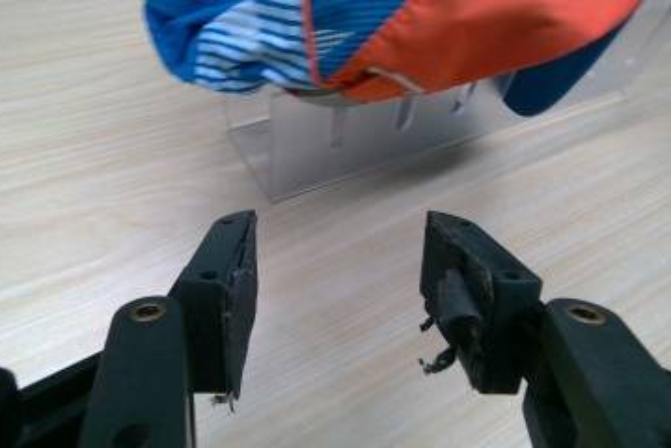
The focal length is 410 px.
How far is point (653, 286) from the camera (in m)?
0.200
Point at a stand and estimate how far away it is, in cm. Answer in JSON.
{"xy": [351, 140], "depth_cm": 20.1}
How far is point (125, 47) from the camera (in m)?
0.291
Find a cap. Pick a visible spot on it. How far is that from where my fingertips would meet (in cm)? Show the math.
Where the fingertips would meet: pixel (342, 251), depth ~ 11.4 cm
Cap: pixel (397, 36), depth ~ 10.9 cm
Forward = object depth - fingertip depth = 10.9 - 11.4 = -0.5 cm
Right of the fingertips ~ 1.5 cm
Down from the fingertips ~ -5.8 cm
Total distance = sqrt(forward**2 + right**2 + down**2) = sqrt((-0.5)**2 + 1.5**2 + (-5.8)**2) = 6.0 cm
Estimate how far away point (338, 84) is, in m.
0.127
